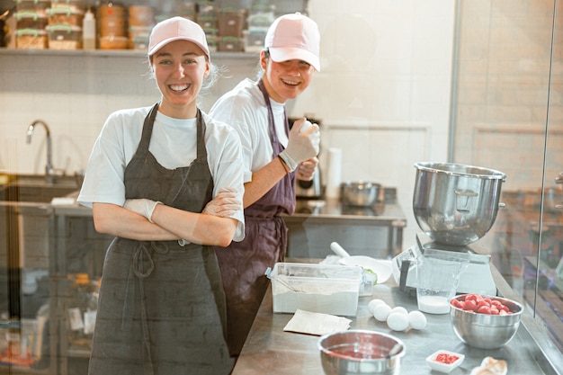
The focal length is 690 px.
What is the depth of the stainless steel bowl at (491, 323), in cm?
152.1
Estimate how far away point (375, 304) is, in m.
1.733
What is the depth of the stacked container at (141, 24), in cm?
195.2
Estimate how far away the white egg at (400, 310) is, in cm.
168.4
